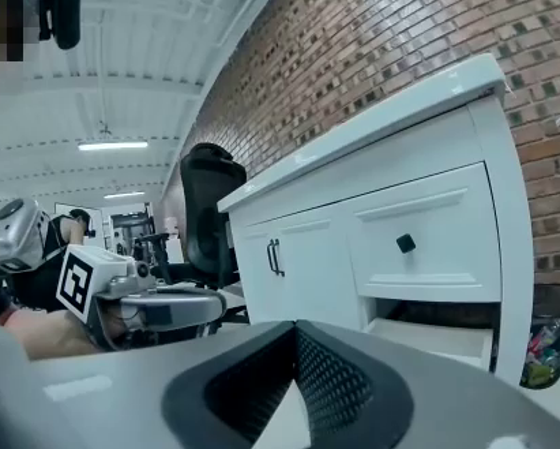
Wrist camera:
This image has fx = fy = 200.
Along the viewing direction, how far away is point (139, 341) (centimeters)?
20.0

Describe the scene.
A white cabinet with dark handles stands in front of a brick wall, seen past a gripper with textured black fingers. A black office chair is beside it, and a person and some equipment are further back on the left. The room has a white ceiling with long lights.

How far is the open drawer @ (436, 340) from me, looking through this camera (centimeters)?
31.2

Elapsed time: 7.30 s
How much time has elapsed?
7.30 s

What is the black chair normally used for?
It is normally used for sitting on.

